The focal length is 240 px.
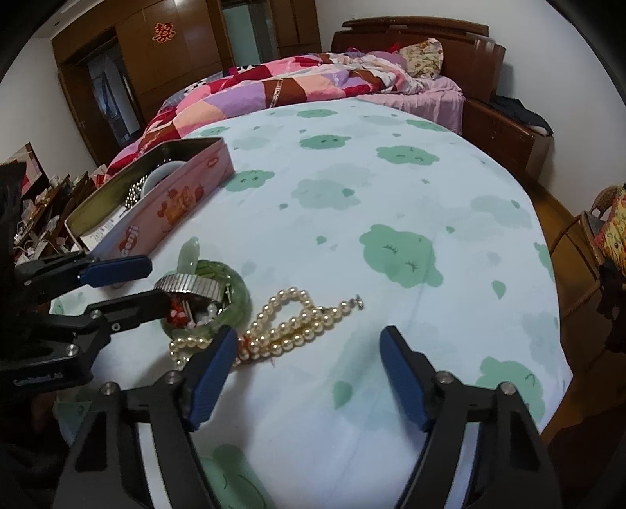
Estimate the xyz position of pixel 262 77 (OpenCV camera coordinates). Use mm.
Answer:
(-216, -952, 914)

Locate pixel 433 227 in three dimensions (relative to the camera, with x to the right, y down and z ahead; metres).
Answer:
(0.096, -0.030, 0.160)

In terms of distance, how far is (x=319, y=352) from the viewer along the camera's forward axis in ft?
0.391

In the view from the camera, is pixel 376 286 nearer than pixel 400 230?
Yes

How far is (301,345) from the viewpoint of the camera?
0.403ft

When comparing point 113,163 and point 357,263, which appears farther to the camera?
point 113,163

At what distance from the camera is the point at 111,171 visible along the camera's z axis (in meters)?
0.689

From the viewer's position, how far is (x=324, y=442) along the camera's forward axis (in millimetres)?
87

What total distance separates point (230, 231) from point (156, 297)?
9.3 centimetres

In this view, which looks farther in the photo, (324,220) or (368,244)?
(324,220)

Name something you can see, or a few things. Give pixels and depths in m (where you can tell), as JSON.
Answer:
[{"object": "bangle", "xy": [238, 294]}, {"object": "pearl necklace", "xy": [289, 320]}, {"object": "cloud-print cloth", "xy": [391, 195], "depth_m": 0.190}]

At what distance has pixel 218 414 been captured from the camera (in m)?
0.101

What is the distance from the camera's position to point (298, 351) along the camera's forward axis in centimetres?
12.1

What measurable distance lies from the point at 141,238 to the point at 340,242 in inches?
6.81

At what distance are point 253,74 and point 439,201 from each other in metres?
1.248

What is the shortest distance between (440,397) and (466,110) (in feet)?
5.318

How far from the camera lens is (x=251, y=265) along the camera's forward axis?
16.6cm

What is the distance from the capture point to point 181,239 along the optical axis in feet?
0.646
